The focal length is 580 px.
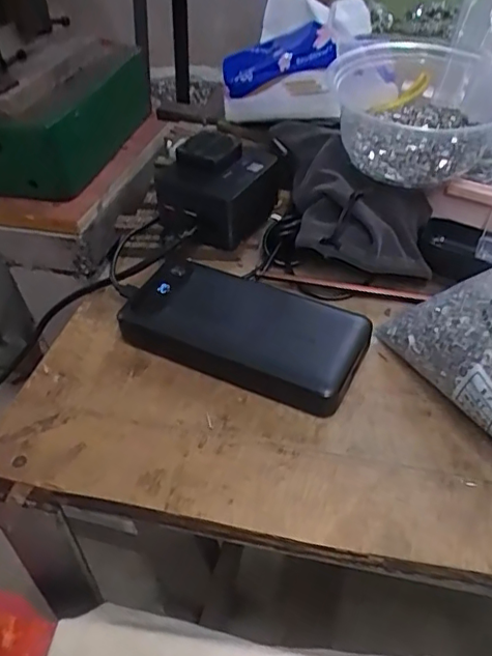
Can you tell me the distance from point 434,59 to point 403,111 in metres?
0.04

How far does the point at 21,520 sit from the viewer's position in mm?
349

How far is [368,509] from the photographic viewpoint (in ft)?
0.99

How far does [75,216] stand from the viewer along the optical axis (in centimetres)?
59.0

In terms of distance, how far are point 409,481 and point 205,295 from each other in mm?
174

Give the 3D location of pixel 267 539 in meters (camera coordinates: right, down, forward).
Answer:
(0.011, 0.109, 0.297)

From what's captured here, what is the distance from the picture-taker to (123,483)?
31.8cm

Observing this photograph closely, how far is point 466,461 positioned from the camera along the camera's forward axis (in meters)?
0.32

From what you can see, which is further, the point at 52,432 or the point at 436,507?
the point at 52,432

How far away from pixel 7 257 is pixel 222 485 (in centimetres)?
43.5

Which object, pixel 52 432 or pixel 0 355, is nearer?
pixel 52 432

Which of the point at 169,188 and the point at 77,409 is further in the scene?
the point at 169,188

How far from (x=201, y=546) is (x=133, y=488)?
2.241 ft

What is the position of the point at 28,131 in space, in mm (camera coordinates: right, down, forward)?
(-215, -195, 575)

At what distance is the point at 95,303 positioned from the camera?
430 millimetres

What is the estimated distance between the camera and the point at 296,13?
0.53 m

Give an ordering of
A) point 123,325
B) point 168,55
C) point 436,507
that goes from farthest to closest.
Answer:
point 168,55
point 123,325
point 436,507

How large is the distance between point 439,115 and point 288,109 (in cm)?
13.1

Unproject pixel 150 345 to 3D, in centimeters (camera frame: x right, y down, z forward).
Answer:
(-6.3, 1.2, 38.3)

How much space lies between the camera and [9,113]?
0.55 metres

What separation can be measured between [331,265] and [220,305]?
9.4 centimetres

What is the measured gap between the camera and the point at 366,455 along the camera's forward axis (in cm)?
32.5

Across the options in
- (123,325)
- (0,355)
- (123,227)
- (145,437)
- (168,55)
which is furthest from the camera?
(168,55)
